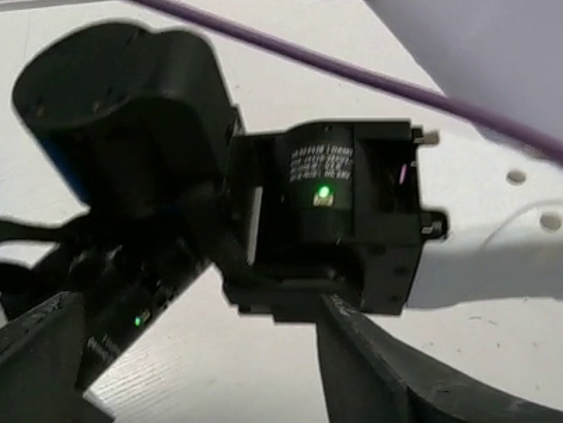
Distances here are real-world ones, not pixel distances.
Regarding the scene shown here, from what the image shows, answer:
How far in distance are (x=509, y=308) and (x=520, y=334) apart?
3.1cm

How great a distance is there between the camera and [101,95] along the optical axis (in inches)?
6.99

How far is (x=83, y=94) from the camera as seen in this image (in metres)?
0.18

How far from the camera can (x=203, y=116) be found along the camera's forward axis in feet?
0.61

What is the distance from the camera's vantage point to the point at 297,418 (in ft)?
1.57

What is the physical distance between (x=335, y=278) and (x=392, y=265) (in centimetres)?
2.3

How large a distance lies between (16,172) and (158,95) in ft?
1.30

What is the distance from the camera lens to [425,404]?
76 millimetres

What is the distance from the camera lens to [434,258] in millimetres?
218

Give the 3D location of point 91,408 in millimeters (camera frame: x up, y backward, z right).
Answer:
(-86, -227, -83)

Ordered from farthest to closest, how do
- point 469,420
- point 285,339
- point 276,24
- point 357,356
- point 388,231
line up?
point 276,24 > point 285,339 > point 388,231 > point 357,356 > point 469,420

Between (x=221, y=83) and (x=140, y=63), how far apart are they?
0.04 meters

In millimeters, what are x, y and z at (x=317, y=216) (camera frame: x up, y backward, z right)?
(-2, -218, 13)

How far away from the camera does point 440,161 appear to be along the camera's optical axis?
9.22 inches

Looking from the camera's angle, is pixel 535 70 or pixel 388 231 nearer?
pixel 388 231

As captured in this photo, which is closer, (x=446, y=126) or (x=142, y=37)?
(x=142, y=37)

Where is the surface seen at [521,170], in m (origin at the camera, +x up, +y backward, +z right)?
(0.016, -0.231, 0.095)

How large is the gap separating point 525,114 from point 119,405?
68.6cm

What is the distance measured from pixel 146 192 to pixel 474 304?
51.8 centimetres

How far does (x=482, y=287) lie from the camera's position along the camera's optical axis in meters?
0.24

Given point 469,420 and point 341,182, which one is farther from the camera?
point 341,182

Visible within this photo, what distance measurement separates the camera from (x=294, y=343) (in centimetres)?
52.0

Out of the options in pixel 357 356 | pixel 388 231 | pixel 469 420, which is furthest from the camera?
pixel 388 231
